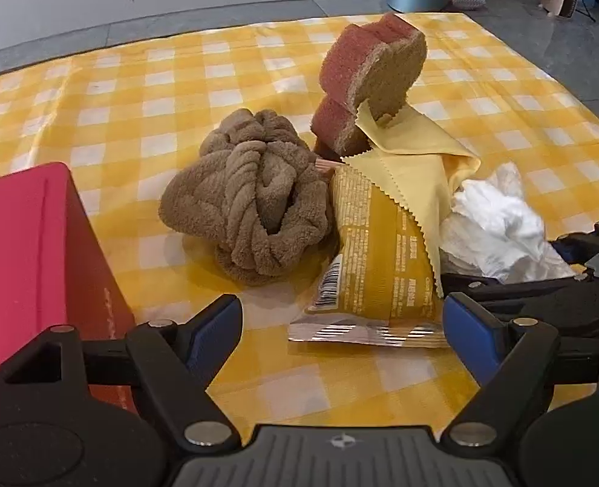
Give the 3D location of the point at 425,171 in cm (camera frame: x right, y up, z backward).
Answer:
(7.0, 4.0, -24.5)

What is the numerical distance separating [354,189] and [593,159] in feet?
0.843

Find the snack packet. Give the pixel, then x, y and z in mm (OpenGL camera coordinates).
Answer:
(377, 269), at (38, -13, -222)

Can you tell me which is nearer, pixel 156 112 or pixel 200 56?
pixel 156 112

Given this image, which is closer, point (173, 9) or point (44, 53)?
point (44, 53)

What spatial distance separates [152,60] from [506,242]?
378 mm

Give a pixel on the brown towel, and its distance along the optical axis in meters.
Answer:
(250, 202), 0.233 meters

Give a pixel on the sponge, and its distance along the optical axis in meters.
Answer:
(371,75), 0.244 meters

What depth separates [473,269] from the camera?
228mm

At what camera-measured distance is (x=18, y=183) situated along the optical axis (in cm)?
15.4

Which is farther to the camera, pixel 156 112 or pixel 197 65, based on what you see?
pixel 197 65

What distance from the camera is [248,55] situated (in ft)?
1.395

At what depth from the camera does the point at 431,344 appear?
0.227m

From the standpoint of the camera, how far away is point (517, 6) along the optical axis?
159.3 cm

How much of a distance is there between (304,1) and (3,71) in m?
1.076

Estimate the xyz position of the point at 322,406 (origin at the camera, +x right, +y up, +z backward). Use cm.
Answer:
(1.0, -8.1, -21.6)

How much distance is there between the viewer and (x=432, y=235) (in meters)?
0.228

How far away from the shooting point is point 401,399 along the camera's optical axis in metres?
0.218

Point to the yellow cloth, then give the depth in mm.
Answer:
(419, 178), 242 mm

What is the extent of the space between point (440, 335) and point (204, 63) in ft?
1.109

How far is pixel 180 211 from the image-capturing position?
0.783ft
